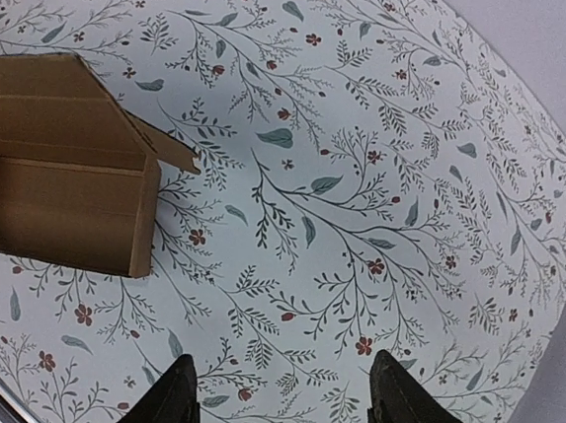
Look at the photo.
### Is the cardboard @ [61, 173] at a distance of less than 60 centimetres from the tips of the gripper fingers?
yes

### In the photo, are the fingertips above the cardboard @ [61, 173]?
no

